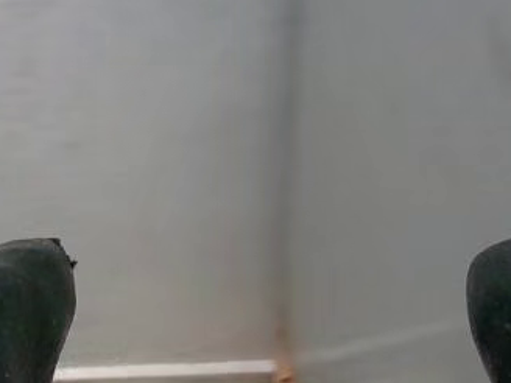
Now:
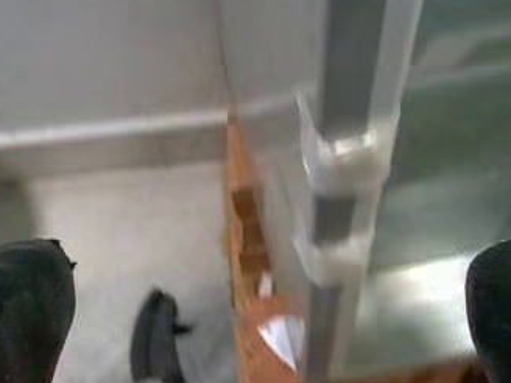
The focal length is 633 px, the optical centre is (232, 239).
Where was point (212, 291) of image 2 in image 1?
out of view
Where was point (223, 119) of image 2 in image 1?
[269, 369]
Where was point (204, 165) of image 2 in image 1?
out of view
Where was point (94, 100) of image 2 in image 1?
[143, 343]
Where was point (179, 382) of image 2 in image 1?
out of view
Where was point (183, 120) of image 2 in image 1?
[225, 366]
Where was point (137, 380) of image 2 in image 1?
out of view
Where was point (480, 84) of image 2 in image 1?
out of view
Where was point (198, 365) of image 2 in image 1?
out of view
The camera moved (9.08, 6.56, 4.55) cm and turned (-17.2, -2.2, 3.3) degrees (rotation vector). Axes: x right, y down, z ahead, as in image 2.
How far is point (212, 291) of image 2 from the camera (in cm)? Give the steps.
Same point in image 1: out of view, so can't triangulate
Estimated depth ≈ 78.9 cm
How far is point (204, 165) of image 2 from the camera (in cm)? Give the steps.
Same point in image 1: out of view, so can't triangulate
Estimated depth ≈ 87.7 cm
